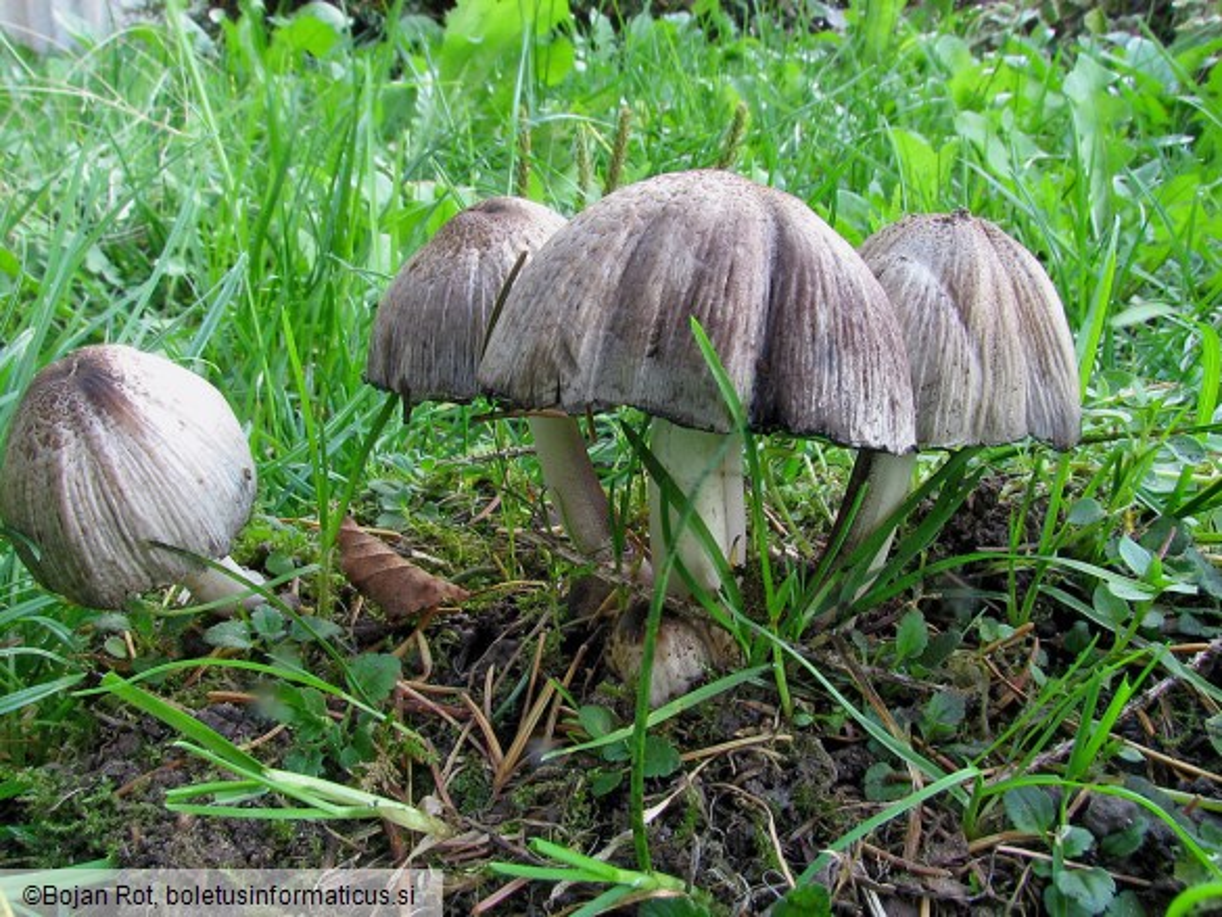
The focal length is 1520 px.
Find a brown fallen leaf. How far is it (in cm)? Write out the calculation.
Location: (391, 575)
Edge pixels: (339, 544), (462, 600)
Size in pixels = sqrt((462 - 339)**2 + (600 - 544)**2) = 135 px
Real size ~ 2.3 cm
Distance = focal length * real size / size in pixels = 1520 * 2.3 / 135 = 25.9 cm
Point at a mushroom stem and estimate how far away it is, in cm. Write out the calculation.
Location: (705, 500)
Edge pixels: (694, 431), (707, 588)
Size in pixels = sqrt((707 - 694)**2 + (588 - 431)**2) = 158 px
Real size ~ 2.4 cm
Distance = focal length * real size / size in pixels = 1520 * 2.4 / 158 = 23.1 cm
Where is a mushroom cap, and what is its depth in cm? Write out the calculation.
Location: (738, 301)
Edge pixels: (512, 289), (901, 343)
Size in pixels = sqrt((901 - 512)**2 + (343 - 289)**2) = 393 px
Real size ~ 5.2 cm
Distance = focal length * real size / size in pixels = 1520 * 5.2 / 393 = 20.1 cm
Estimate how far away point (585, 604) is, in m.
0.252
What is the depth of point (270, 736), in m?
0.234
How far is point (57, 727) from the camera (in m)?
0.240
